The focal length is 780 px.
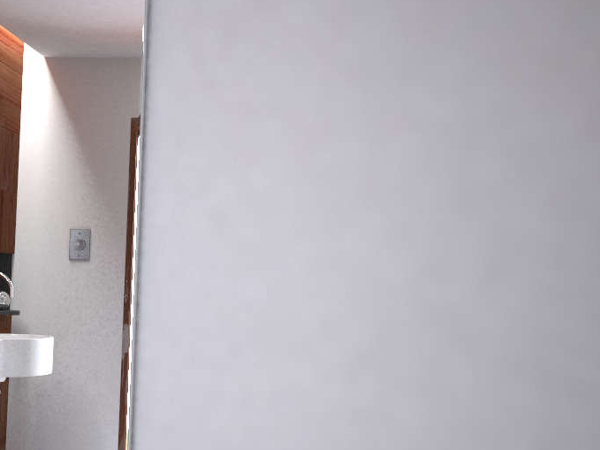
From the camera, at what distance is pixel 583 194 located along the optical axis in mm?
1424

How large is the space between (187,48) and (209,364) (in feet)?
1.99

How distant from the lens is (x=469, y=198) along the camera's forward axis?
144 cm

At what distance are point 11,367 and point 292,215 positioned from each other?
0.61m

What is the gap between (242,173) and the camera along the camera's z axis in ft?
4.88

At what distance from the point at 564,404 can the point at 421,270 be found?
344mm

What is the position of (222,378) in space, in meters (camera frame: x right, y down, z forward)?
(-0.15, 0.29, 1.45)

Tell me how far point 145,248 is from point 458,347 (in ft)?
2.01

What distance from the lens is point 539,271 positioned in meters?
1.42

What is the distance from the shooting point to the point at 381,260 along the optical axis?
1.45m

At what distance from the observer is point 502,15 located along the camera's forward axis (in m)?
1.47

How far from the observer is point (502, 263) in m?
1.43

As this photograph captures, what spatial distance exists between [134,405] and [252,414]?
0.23m

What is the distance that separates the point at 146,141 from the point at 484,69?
0.65 metres

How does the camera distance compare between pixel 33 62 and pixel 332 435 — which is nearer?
pixel 332 435

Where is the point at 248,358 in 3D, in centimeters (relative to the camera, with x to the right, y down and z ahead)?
(-10, 25, 145)

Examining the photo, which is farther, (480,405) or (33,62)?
(33,62)

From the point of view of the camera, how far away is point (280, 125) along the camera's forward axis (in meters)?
1.49

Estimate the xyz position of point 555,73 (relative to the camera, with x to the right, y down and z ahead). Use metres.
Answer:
(0.46, -0.27, 1.45)

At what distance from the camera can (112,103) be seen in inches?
59.1
